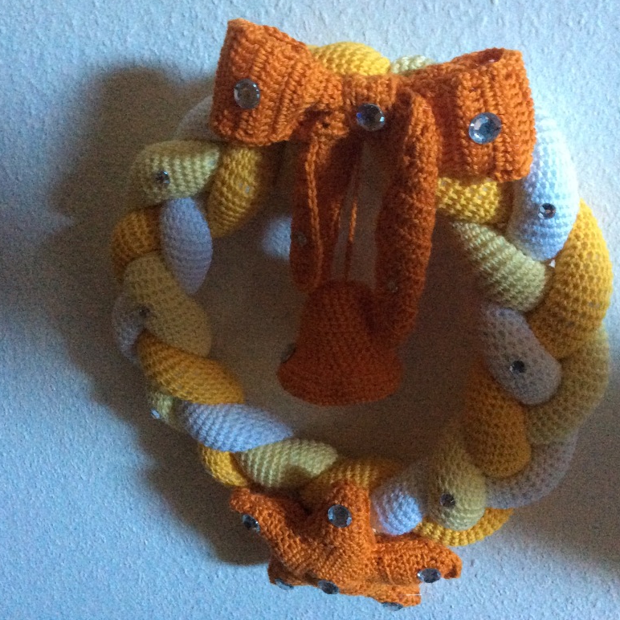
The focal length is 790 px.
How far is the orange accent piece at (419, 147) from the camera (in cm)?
53.0
